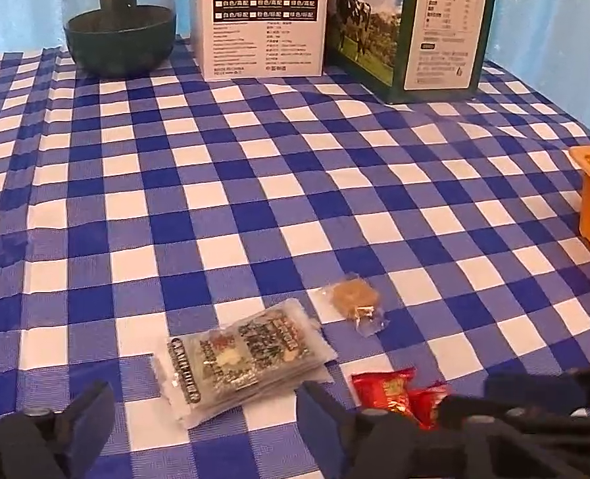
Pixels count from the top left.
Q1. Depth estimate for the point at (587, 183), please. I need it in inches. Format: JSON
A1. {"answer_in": 13.4}

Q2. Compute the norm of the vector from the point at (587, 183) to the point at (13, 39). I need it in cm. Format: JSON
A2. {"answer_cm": 87.0}

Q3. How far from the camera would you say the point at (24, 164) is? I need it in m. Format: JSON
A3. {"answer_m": 0.350}

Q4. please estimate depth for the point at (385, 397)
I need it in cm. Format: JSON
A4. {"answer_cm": 22.3}

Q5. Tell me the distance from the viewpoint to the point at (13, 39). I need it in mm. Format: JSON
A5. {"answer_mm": 716}

